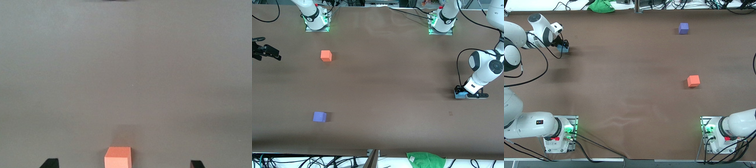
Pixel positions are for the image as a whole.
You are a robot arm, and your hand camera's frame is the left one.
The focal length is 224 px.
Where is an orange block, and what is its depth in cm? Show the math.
Pixel: (118, 163)
Edges: (104, 163), (131, 163)
Apparent span = 131 - 104 = 27 px
Real span: about 7.0 cm
Depth = focal length * real span / apparent span = 224 * 7.0 / 27 = 58.1 cm
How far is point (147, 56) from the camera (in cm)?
56.6
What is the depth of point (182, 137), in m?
0.60
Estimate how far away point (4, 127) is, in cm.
63.3
